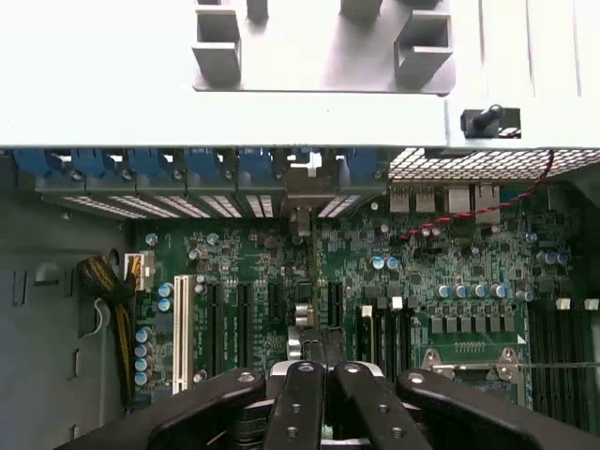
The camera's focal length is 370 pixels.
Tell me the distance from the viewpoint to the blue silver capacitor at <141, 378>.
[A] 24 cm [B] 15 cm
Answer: [A] 24 cm
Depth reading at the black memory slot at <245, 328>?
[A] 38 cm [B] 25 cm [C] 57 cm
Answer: [B] 25 cm
